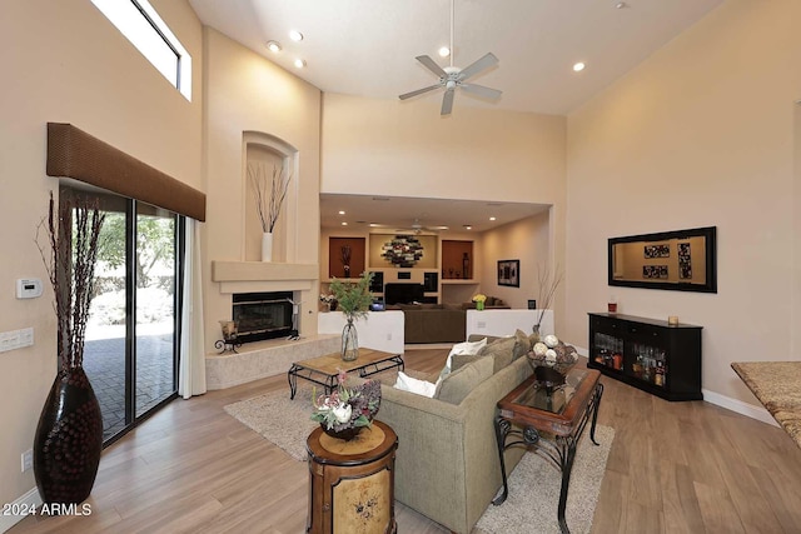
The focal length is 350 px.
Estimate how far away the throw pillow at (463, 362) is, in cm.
295.2
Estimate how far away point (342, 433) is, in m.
1.91
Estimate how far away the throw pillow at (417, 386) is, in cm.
257.8
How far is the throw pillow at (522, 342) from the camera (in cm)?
320.9
